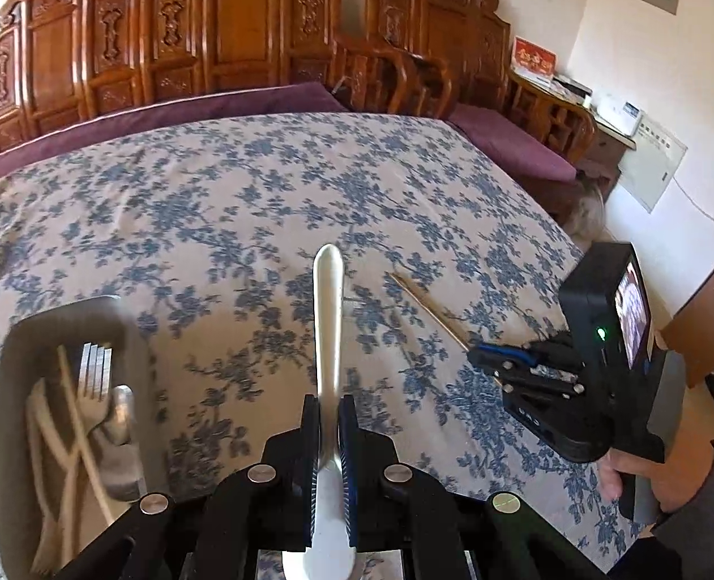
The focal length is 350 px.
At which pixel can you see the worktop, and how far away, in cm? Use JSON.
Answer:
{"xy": [217, 206], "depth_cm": 37.9}

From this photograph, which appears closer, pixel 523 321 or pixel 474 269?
pixel 523 321

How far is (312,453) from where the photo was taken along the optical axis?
8.5 cm

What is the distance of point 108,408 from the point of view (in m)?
0.19

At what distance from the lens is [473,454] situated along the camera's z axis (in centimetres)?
23.4

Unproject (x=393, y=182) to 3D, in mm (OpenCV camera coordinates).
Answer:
(53, -152, 474)

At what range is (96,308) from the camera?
0.680 ft

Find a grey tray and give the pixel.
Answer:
(8, 364)

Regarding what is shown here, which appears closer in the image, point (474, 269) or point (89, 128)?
point (474, 269)

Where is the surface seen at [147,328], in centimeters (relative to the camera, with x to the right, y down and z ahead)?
(-17.7, 3.0, 25.6)

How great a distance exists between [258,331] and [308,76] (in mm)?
1170

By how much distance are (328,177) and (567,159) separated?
3.823 ft

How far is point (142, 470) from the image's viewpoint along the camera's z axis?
0.460 ft

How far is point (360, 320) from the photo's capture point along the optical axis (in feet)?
0.99

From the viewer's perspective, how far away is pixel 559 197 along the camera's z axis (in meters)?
1.10

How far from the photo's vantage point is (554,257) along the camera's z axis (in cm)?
43.5

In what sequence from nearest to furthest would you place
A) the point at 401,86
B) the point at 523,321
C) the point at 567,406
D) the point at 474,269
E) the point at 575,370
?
the point at 567,406, the point at 575,370, the point at 523,321, the point at 474,269, the point at 401,86

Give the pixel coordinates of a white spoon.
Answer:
(329, 342)

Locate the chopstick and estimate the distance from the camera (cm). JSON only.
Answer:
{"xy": [428, 308], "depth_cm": 32.5}

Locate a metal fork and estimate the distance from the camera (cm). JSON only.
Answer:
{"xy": [95, 370], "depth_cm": 19.1}

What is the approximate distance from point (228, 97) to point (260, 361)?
3.419 feet

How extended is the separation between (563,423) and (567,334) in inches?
3.76
